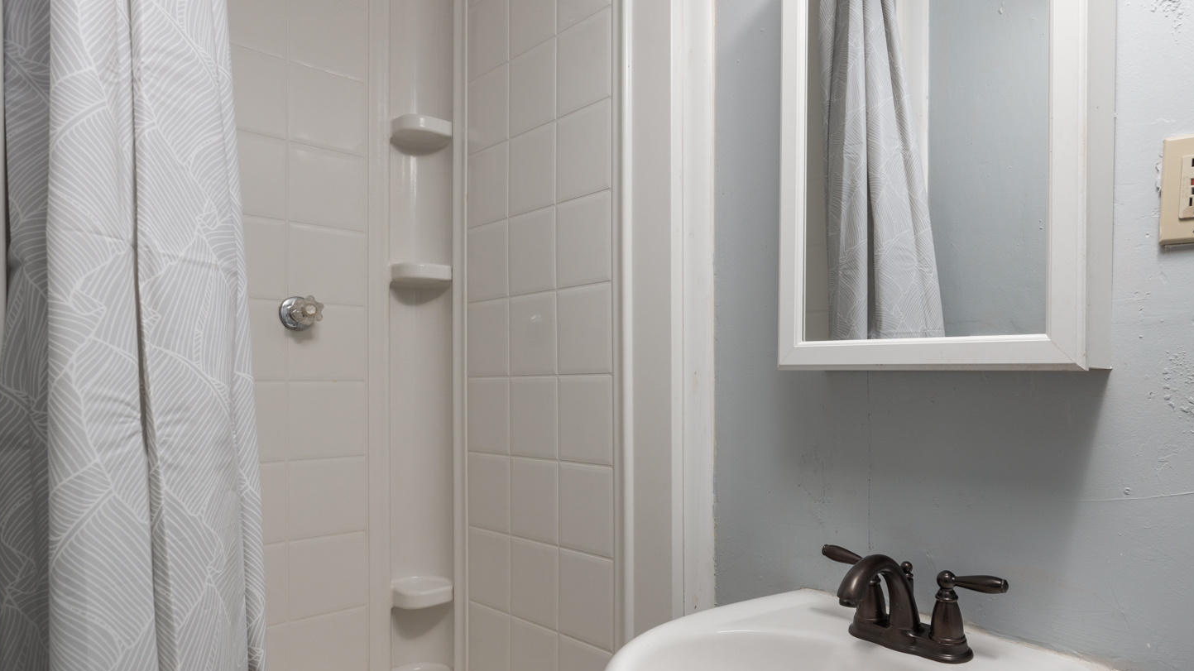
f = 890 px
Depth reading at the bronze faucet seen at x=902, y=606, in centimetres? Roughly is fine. approximately 95 cm
